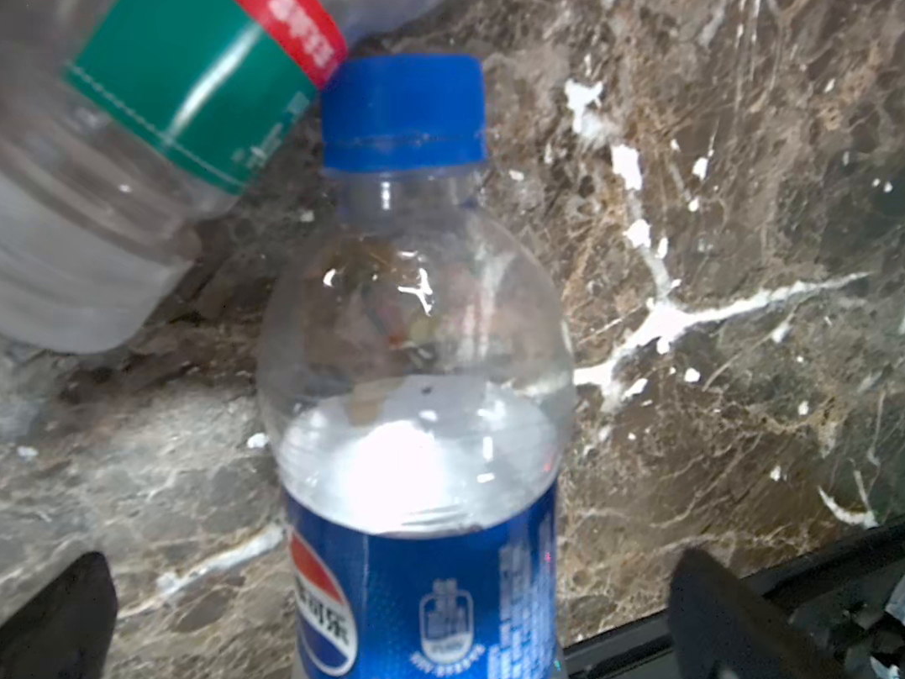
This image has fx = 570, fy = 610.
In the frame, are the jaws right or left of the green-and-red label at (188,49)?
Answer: right
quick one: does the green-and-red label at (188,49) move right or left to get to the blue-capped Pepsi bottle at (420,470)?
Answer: right
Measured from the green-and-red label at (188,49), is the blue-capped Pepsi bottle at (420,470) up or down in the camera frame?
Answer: down
